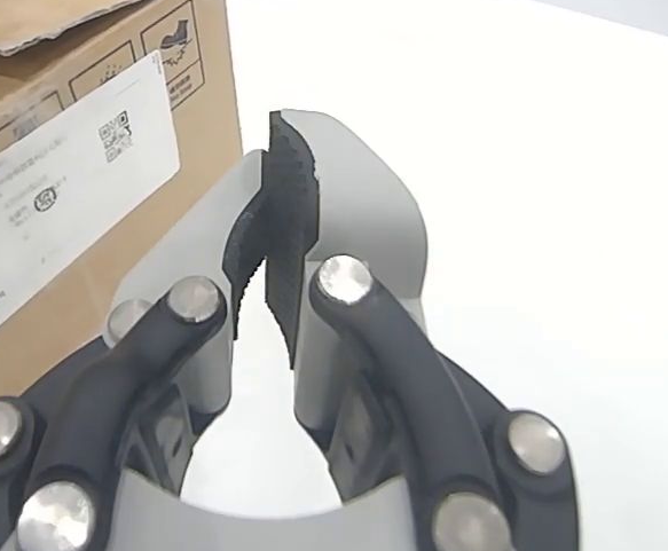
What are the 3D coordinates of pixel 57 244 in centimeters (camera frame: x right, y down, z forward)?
(-12.1, -1.2, 23.1)

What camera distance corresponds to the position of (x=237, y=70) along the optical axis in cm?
42.8

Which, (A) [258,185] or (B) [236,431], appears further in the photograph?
(B) [236,431]

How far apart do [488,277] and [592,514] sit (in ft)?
0.400

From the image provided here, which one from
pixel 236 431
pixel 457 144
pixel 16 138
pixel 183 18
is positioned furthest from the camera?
pixel 457 144

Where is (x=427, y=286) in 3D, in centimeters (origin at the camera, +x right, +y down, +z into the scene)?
(5.1, 0.7, 32.9)

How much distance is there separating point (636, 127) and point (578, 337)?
0.624 feet

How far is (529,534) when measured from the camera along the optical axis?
0.238ft

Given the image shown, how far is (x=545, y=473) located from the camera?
7.7 centimetres

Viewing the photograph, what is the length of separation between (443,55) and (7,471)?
0.449 metres

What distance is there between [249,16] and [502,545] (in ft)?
1.613

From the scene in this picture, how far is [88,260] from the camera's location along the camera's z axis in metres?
0.256

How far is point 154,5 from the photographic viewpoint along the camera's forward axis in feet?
0.672

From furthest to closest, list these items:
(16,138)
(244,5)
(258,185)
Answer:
1. (244,5)
2. (16,138)
3. (258,185)

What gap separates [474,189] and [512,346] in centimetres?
10.9

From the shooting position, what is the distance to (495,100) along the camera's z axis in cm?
41.8

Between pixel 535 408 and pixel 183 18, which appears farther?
pixel 535 408

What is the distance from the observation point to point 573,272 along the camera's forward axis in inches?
13.32

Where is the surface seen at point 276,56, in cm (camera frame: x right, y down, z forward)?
(-5.0, -18.1, 43.9)

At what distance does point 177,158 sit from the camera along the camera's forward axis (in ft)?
0.898

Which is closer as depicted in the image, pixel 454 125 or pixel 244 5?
pixel 454 125

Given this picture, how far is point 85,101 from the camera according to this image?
200 millimetres

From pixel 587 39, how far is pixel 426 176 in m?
0.228
